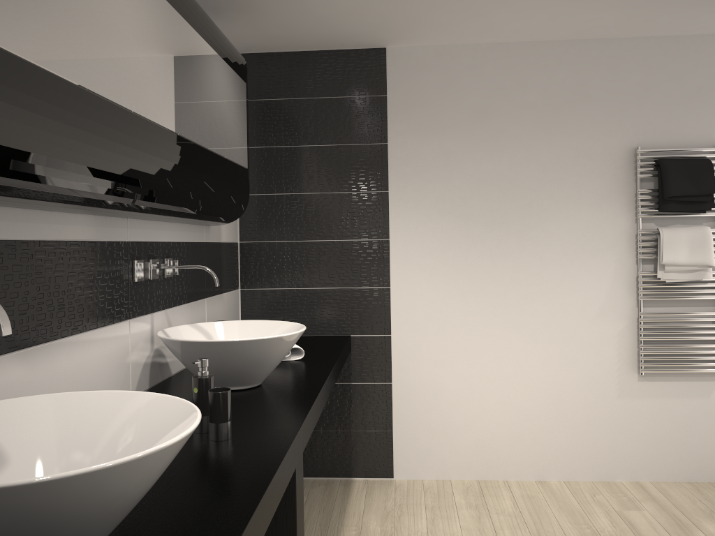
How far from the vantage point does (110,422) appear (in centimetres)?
132

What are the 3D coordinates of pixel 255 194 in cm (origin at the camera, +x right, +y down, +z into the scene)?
(-60, -32, 367)

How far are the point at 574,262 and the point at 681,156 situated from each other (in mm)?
823

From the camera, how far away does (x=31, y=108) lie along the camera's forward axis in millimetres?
1205

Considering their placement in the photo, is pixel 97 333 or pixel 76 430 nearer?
pixel 76 430

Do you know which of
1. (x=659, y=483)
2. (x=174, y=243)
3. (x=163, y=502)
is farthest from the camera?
(x=659, y=483)

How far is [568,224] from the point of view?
3.54 metres

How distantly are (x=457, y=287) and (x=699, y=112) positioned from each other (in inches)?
66.1

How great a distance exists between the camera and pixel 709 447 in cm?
349

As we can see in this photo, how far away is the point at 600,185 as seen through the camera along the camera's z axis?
353 cm

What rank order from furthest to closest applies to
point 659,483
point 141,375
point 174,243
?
1. point 659,483
2. point 174,243
3. point 141,375

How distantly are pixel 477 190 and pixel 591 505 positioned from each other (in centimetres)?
179

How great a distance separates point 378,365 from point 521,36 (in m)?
2.04

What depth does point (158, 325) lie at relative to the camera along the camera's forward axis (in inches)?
96.3

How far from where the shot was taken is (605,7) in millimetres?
3058

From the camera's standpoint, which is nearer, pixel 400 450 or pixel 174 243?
pixel 174 243

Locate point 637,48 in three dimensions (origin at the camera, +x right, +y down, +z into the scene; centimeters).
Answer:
(159, -113, 351)

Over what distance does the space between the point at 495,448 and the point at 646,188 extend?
5.64ft

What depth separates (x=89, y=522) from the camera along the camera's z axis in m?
0.97

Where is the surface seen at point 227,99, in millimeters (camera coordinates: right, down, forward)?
(-533, -607, 2534)

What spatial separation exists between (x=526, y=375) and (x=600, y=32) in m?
1.97

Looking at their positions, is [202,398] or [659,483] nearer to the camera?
[202,398]

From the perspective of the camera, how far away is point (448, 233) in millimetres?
3589
